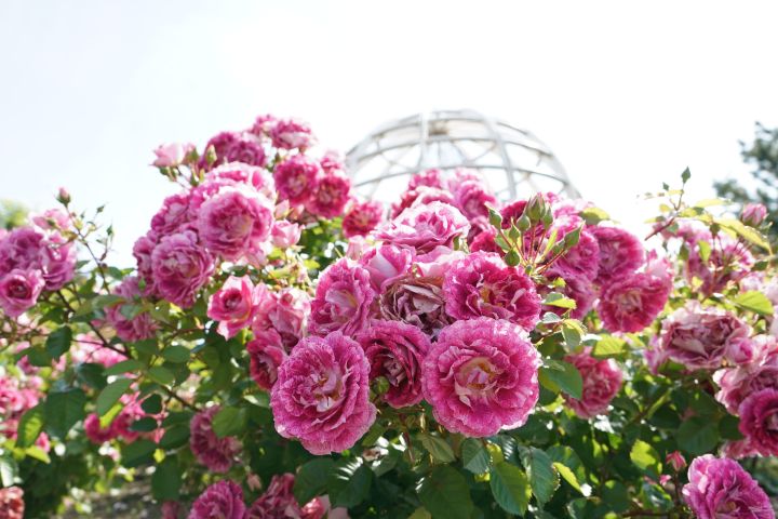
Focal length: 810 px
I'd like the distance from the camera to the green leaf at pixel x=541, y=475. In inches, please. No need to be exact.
25 in or so.
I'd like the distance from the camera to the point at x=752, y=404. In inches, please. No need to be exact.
28 in or so.
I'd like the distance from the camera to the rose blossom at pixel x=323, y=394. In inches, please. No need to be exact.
21 in or so.
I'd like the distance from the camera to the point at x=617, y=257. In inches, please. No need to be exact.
29 in or so.
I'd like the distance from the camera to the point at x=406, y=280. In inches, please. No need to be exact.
23 in or so.
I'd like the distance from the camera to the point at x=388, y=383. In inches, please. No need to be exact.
21 in or so.
